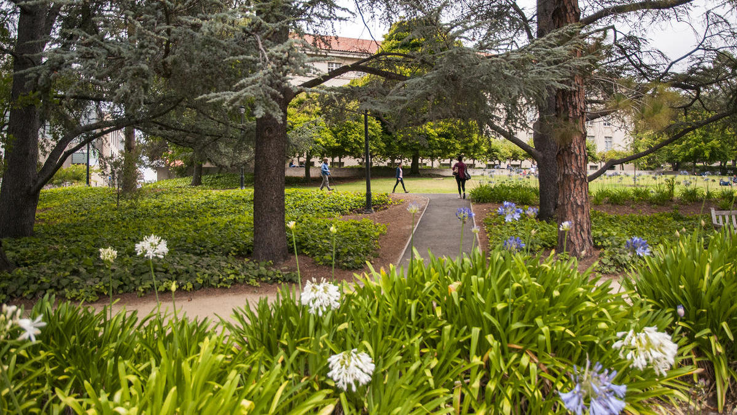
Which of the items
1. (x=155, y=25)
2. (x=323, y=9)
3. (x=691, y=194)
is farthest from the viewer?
(x=691, y=194)

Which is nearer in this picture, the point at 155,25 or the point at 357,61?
the point at 155,25

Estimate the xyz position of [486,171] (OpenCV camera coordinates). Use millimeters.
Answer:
(10670, -3232, 38781)

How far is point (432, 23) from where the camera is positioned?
5793 millimetres

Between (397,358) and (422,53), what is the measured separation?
213 inches

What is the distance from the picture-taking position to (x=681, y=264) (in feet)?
10.7

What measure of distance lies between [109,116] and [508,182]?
14.3 m

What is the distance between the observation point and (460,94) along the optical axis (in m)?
5.54

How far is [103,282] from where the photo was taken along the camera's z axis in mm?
5664

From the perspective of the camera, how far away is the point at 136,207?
14.3 m

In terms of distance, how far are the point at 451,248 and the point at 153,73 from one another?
21.4 ft

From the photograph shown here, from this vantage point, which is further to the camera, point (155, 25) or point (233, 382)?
point (155, 25)

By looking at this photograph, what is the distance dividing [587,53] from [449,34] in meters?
3.02

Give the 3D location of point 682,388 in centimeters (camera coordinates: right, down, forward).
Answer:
(181, 104, 247)

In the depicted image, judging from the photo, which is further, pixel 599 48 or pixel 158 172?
pixel 158 172

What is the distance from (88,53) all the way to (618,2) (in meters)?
9.97

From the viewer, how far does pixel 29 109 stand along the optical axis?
8.71 metres

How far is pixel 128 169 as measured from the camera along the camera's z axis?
46.2 feet

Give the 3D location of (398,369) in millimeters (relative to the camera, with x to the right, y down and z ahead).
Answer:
(159, 850, 2240)

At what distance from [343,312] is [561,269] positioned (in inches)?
64.2

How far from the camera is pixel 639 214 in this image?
11.6m

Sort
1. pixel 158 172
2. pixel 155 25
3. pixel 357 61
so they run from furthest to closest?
pixel 158 172 → pixel 357 61 → pixel 155 25

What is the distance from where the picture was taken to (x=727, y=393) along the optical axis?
9.48 ft
